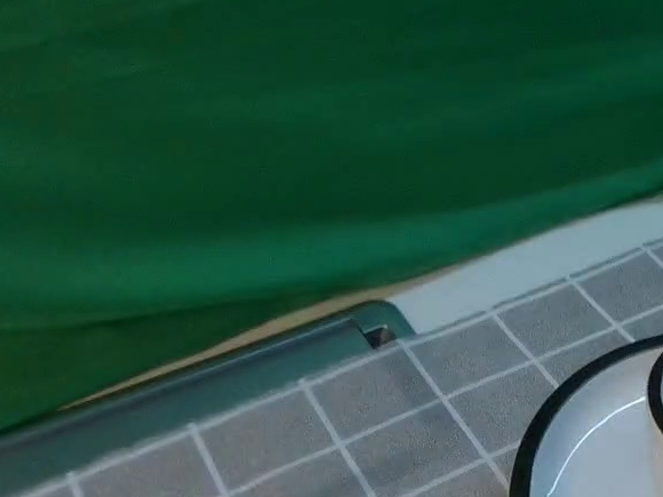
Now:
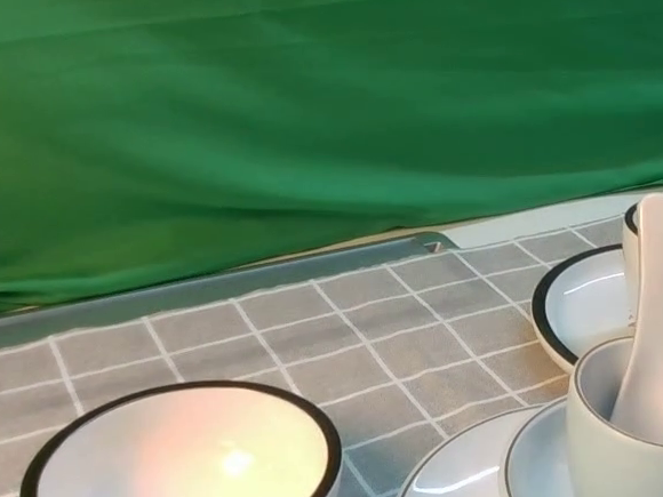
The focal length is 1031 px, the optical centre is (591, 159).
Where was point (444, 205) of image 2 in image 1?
[389, 263]
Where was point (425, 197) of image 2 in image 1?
[359, 258]
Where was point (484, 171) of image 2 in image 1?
[447, 205]
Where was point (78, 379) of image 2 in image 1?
out of view
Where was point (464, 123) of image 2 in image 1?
[413, 149]
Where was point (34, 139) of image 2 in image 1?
out of view
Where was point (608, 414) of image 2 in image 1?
out of view
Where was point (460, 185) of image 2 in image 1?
[413, 230]
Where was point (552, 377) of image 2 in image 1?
out of view
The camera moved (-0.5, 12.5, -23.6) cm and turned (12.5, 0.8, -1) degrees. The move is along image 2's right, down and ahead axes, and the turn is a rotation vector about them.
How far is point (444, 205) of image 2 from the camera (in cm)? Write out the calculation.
In image 1: (389, 263)
Lens distortion: small
Without the rotation = (389, 263) rotated by (-12.5, -0.8, 1) degrees = (360, 496)
Parallax in y = 496 - 205 = 291 px
Pixels from centre = 496 - 159 = 337 px
Depth = (focal length * move down - pixels from centre * move ahead) / parallax = (1031 * 12.5 - 337 * (-23.6)) / 291 = (12887.5 - (-7953.2)) / 291 = 20840.7 / 291 = 71.6 cm
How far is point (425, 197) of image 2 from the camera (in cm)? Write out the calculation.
In image 1: (359, 258)
Lens distortion: small
Without the rotation = (359, 258) rotated by (-12.5, -0.8, 1) degrees = (329, 490)
Parallax in y = 490 - 197 = 293 px
Pixels from centre = 490 - 159 = 331 px
Depth = (focal length * move down - pixels from centre * move ahead) / parallax = (1031 * 12.5 - 331 * (-23.6)) / 293 = (12887.5 - (-7811.6)) / 293 = 20699.1 / 293 = 70.6 cm
